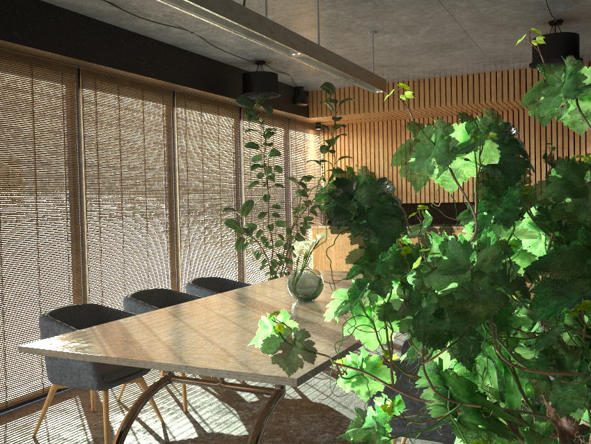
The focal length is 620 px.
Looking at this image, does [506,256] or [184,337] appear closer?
[506,256]

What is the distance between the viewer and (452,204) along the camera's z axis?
34.0 ft

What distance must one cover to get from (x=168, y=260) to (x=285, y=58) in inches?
113

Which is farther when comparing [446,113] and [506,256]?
[446,113]

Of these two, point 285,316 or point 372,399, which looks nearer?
point 285,316

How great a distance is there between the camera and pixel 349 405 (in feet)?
17.1

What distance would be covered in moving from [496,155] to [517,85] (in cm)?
840

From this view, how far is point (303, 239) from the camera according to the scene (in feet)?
29.8

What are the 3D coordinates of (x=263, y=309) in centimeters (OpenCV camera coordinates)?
(-24, 65, 460)

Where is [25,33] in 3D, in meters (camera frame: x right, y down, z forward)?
(-2.25, -1.57, 5.17)

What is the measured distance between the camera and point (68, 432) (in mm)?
4777

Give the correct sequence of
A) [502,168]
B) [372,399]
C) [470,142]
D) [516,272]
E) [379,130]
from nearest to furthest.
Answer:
[516,272] < [470,142] < [502,168] < [372,399] < [379,130]

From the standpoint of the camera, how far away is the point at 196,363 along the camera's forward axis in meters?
3.12

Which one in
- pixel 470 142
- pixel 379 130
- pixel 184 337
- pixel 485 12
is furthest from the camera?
pixel 379 130

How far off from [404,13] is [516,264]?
5638mm

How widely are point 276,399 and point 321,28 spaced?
162 inches

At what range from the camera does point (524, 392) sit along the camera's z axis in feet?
2.87

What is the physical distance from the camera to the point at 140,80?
670cm

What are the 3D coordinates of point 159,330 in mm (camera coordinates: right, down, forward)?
(-867, 690, 3949)

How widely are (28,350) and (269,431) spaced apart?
192 centimetres

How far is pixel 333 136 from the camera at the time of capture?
822cm

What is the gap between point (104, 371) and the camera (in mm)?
4576

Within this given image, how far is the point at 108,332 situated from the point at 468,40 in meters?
5.13
